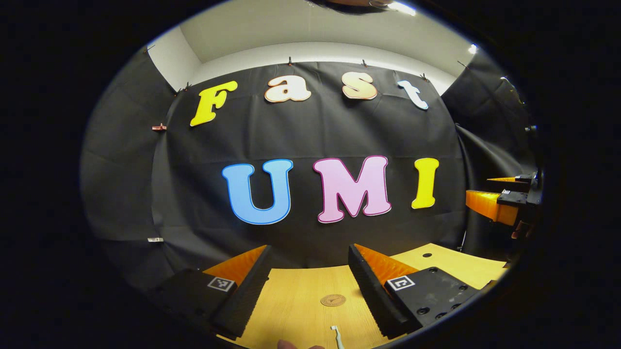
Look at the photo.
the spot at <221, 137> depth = 64.2 centimetres.
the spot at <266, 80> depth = 70.3 centimetres.
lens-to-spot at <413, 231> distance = 68.1 centimetres.
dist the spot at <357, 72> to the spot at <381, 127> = 45.0 centimetres.
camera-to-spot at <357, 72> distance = 71.0 centimetres.
